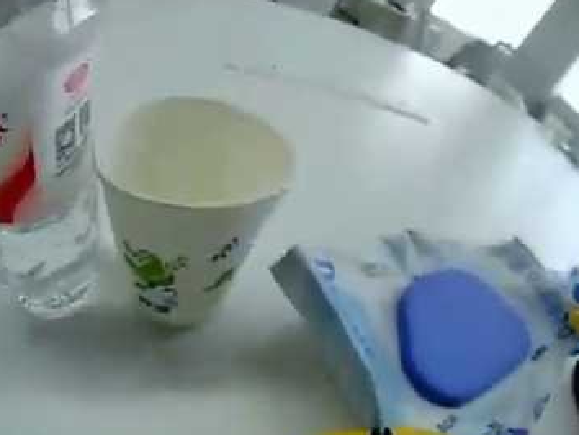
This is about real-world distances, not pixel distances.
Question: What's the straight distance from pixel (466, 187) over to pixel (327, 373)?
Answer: Approximately 11.5 in.

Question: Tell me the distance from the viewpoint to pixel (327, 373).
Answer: Approximately 6.0 in.

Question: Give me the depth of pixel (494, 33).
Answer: Approximately 105.1 in.

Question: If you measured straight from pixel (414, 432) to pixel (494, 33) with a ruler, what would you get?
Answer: Approximately 147.5 in.

